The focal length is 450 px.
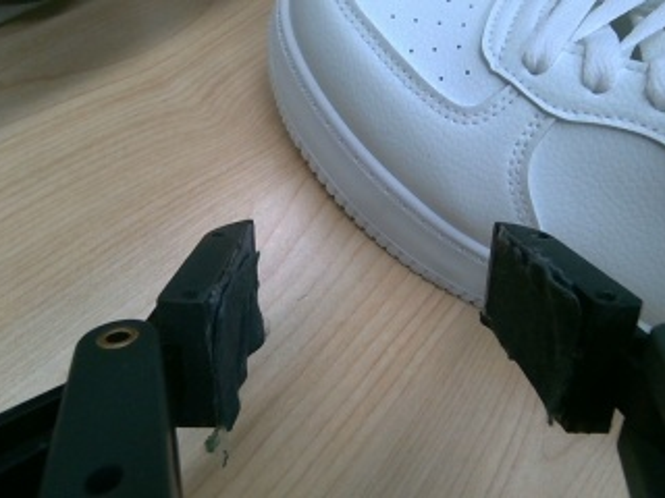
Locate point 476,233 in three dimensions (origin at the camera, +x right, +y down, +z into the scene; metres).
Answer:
(0.045, -0.005, 0.140)

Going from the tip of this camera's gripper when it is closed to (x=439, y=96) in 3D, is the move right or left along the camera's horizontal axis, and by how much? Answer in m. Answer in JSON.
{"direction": "right", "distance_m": 0.022}

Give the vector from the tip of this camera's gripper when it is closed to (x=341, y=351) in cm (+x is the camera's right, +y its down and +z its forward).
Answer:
(-0.6, 3.2, 3.7)

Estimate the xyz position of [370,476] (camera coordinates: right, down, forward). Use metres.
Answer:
(0.012, 0.068, 0.135)

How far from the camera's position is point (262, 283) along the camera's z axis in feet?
0.497

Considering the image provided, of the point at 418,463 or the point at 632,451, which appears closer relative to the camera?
the point at 632,451

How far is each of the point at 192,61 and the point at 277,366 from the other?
0.127 m

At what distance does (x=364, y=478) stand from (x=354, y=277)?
0.064 m

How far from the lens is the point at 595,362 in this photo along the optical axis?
0.071m

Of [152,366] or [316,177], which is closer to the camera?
[152,366]

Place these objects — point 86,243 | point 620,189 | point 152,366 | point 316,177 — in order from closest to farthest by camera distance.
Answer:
point 152,366, point 620,189, point 86,243, point 316,177

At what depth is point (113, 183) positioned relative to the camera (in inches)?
6.06

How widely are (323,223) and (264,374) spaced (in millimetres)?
58

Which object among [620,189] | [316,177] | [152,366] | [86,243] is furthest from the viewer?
[316,177]

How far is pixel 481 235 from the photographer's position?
14.0 centimetres

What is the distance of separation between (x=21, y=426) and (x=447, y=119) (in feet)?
0.396

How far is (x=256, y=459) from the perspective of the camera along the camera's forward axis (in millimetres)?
130

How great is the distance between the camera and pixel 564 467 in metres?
0.149

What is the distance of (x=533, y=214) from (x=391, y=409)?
0.074 m

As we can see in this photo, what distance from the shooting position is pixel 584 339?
0.230 feet

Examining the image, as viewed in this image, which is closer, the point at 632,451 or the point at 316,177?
the point at 632,451

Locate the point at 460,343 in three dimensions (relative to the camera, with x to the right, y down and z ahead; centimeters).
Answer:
(4.5, 3.3, 15.9)

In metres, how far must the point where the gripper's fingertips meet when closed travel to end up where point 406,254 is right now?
0.052

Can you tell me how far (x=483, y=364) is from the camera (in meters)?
0.157

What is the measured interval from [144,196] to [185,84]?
53 millimetres

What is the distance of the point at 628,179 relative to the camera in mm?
120

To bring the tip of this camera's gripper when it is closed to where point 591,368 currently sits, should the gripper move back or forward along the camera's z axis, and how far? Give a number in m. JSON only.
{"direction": "back", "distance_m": 0.040}
